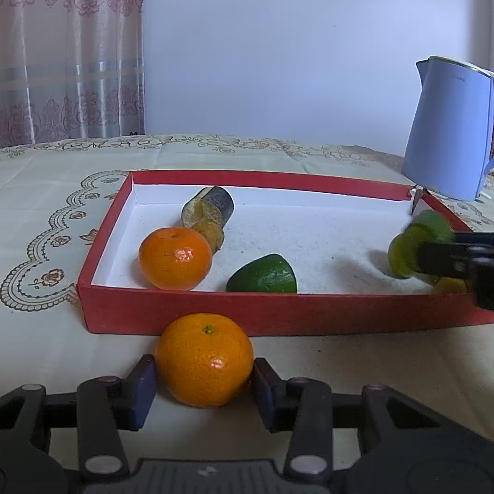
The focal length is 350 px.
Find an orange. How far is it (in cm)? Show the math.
Pixel: (204, 353)
Edge pixels: (181, 317), (230, 400)
Span in pixels = √((230 - 181)² + (400 - 317)²) = 96 px
Real span ≈ 4.1 cm
Distance = focal length × real span / span in pixels = 350 × 4.1 / 96 = 14.9 cm
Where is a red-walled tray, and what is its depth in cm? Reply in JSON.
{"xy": [116, 302], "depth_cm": 17.3}
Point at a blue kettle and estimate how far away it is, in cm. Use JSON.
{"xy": [446, 158], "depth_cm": 42.9}
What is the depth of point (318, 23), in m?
0.834
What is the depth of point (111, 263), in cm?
23.9
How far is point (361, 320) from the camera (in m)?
0.183
